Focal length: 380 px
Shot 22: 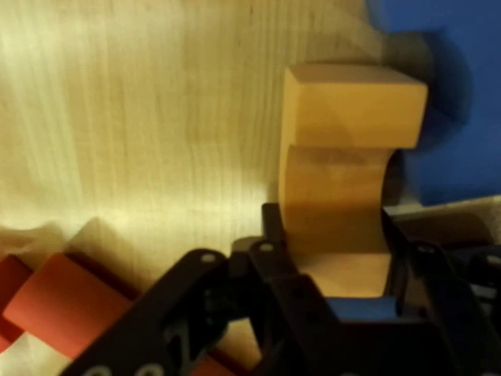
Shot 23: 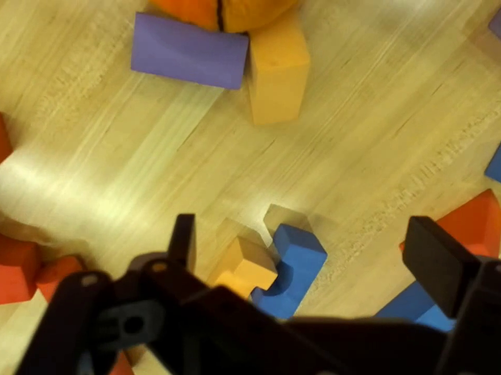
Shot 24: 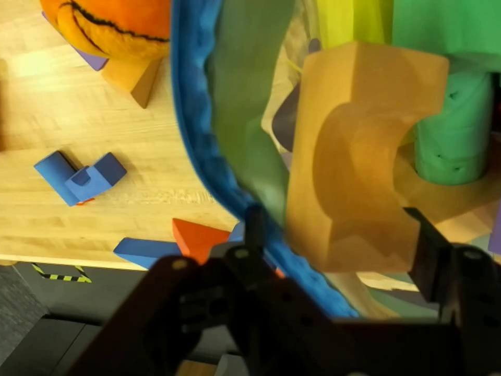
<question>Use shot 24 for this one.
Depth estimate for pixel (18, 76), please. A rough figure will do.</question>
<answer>51 cm</answer>
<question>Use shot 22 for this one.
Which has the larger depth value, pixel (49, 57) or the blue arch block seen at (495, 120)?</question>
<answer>pixel (49, 57)</answer>
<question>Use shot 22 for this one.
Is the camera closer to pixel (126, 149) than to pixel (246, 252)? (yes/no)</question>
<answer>no</answer>
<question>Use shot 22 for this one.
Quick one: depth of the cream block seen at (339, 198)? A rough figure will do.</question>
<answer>14 cm</answer>
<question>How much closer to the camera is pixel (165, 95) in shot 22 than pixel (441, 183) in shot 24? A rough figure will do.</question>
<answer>5 cm</answer>
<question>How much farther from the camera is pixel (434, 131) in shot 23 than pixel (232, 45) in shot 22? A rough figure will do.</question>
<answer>20 cm</answer>
